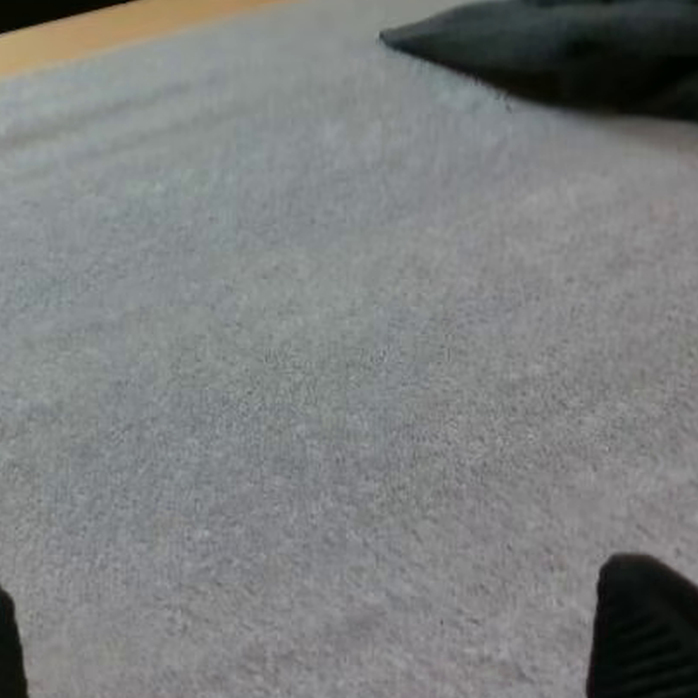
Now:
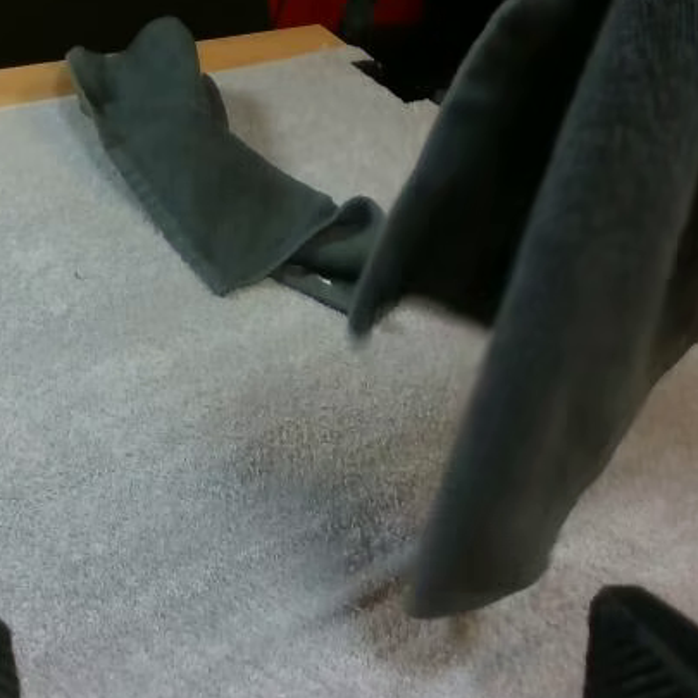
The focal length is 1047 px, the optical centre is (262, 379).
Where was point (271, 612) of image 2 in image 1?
out of view
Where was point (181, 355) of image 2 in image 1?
[628, 181]
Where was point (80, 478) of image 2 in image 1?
[515, 301]
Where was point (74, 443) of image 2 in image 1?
[509, 268]
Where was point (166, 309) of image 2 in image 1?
[609, 137]
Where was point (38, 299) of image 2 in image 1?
[468, 133]
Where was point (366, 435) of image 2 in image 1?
out of view
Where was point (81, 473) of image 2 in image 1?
[517, 296]
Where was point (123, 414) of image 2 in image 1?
[562, 240]
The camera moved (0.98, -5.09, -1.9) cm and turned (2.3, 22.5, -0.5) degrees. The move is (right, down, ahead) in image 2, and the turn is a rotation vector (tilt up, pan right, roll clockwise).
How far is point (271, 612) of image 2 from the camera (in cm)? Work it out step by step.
Same point in image 1: out of view, so can't triangulate
Depth: about 38.1 cm
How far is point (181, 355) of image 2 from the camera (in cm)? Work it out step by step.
Same point in image 1: (628, 181)
Lens distortion: small
Corrected for the turn = (628, 181) rotated by (-2.3, -22.5, 0.5) degrees = (203, 236)
Disparity in y = 236 - 355 = -119 px
Pixels from centre = 236 - 379 = -143 px
Depth = (focal length * move down - pixels from centre * move ahead) / disparity = (1047 * (-5.09) - (-143) * (-1.9)) / (-119) = (-5329.23 - 271.7) / (-119) = -5600.93 / (-119) = 47.1 cm
